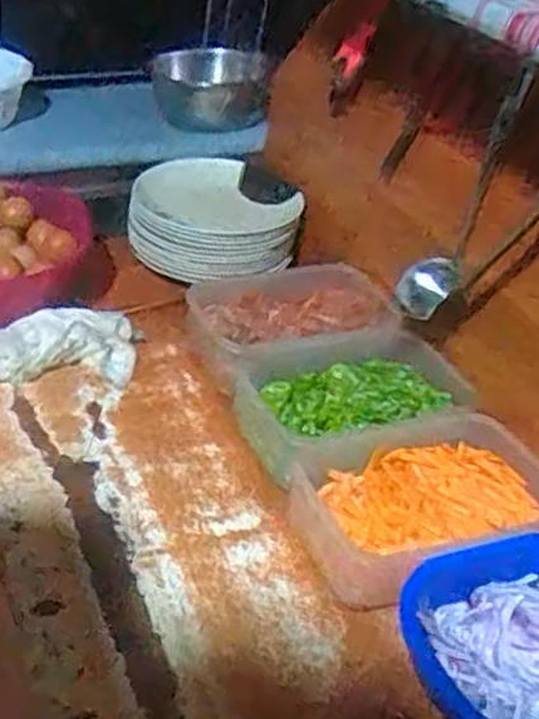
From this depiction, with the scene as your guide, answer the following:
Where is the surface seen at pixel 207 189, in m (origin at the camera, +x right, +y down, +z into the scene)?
(-0.090, -0.234, 1.165)

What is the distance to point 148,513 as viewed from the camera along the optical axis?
774mm

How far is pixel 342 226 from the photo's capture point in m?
1.158

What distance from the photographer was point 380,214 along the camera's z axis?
3.603 ft

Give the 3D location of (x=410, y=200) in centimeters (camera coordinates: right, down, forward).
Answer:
(16.3, -18.8, 104.4)

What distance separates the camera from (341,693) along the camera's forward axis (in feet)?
2.132

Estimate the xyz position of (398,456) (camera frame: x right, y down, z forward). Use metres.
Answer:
(0.123, 0.097, 0.825)

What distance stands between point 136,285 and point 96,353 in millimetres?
199

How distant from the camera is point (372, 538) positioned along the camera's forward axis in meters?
0.741

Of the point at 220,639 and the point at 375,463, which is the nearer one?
the point at 220,639

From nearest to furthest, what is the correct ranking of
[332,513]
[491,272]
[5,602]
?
[5,602] < [332,513] < [491,272]

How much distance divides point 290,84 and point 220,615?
722 mm

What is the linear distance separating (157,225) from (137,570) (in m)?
0.526

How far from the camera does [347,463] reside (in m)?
0.821

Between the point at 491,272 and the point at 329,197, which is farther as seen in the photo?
the point at 329,197

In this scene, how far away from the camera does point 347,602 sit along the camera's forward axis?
713 millimetres

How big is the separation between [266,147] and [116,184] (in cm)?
22.9

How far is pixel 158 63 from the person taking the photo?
1.291 m

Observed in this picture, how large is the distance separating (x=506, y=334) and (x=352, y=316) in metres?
0.202

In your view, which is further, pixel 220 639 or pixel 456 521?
pixel 456 521

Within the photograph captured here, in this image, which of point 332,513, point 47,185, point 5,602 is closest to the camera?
point 5,602

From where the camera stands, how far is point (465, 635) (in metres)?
0.689

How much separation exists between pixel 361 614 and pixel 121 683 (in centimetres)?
21.3
